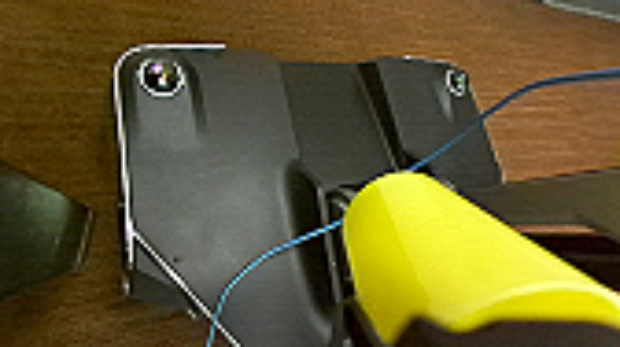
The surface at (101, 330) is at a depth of 59 cm.
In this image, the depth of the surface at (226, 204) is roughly 43 cm.
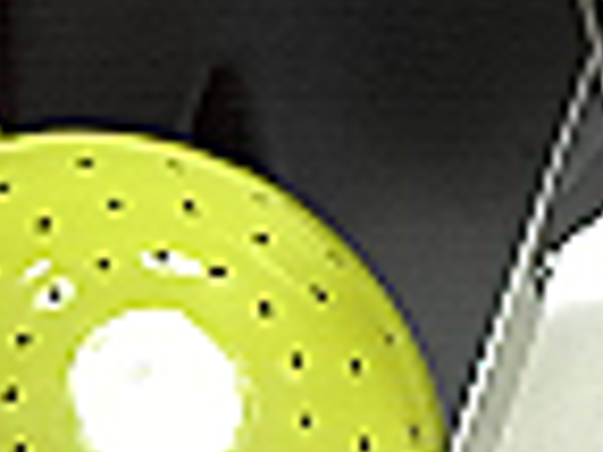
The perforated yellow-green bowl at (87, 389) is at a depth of 16 cm.
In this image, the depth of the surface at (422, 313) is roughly 42 cm.
